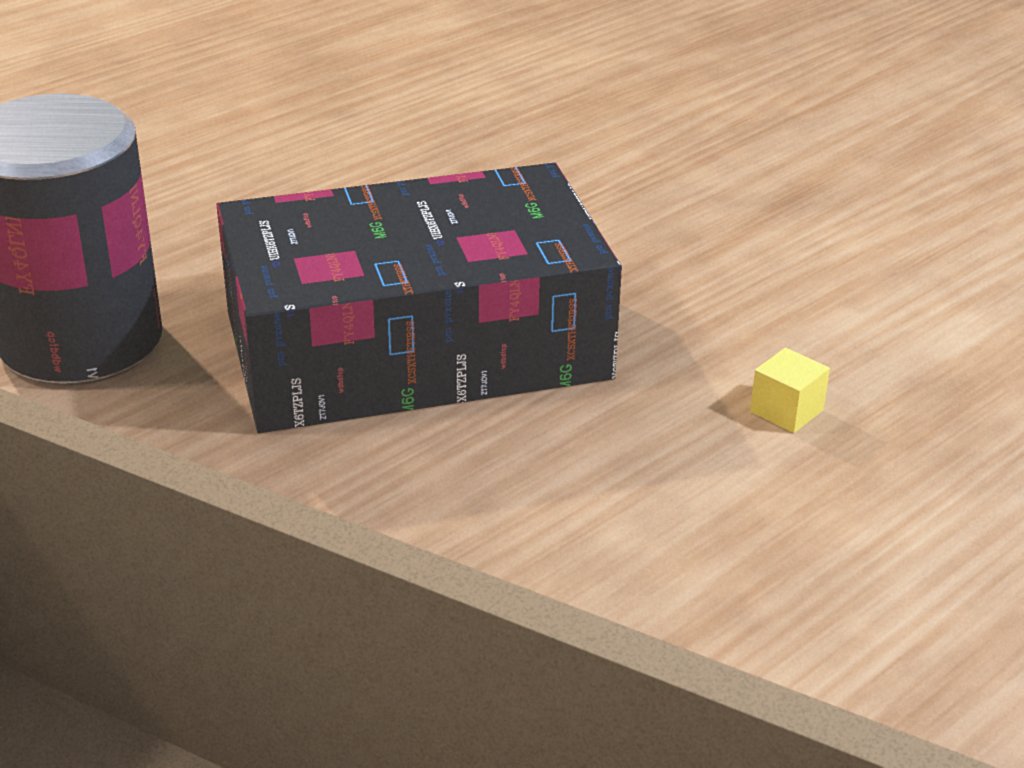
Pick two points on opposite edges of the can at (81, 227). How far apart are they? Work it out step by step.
Actual size ≈ 12.6 cm
Edges: (81, 95), (81, 384)
Apparent size = 384 - 95 = 289 px
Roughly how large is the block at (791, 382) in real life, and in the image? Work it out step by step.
Actual size ≈ 3.2 cm
Edges: (774, 422), (804, 356)
Apparent size = √((804 - 774)² + (422 - 356)²) = 72 px
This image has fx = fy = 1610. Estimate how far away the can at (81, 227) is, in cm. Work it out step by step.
Distance = focal length · actual size / apparent size = 1610 · 12.6 / 289 = 70.2 cm
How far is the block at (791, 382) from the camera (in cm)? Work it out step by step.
Distance = focal length · actual size / apparent size = 1610 · 3.2 / 72 = 71.6 cm
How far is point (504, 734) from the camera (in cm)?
45.3
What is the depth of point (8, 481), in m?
0.510
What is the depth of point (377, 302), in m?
0.667
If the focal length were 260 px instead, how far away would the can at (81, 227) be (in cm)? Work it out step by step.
Distance = focal length · actual size / apparent size = 260 · 12.6 / 289 = 11.3 cm
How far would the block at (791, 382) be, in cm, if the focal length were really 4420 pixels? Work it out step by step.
Distance = focal length · actual size / apparent size = 4420 · 3.2 / 72 = 196.4 cm
